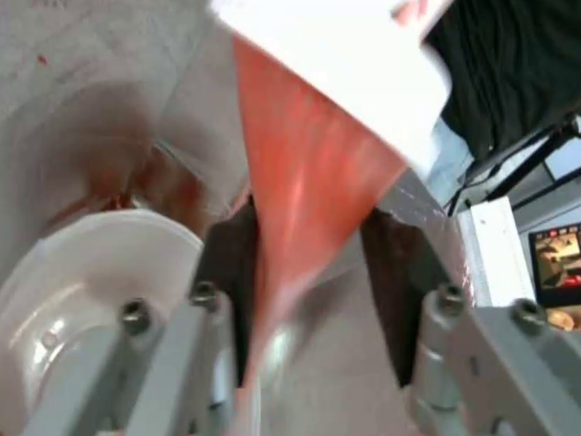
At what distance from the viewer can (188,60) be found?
0.258 meters

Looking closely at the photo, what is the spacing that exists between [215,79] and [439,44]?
24.50 inches

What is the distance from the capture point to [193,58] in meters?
0.257

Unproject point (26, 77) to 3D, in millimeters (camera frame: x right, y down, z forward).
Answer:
(-157, -63, 201)

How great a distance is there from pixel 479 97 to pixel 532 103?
0.105m

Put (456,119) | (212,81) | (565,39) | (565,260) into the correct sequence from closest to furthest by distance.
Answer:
(212,81), (565,39), (456,119), (565,260)

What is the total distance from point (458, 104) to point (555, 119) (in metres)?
0.221

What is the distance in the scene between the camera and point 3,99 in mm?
198

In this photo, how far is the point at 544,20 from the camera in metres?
0.638

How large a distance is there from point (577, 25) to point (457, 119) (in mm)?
223

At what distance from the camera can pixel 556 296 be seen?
1.142m

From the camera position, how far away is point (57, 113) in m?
0.234

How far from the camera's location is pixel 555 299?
3.737ft

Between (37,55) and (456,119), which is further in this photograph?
(456,119)

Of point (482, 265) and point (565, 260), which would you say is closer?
point (482, 265)

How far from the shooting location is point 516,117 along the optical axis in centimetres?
73.1

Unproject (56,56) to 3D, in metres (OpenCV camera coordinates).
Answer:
(-0.142, -0.074, 0.208)

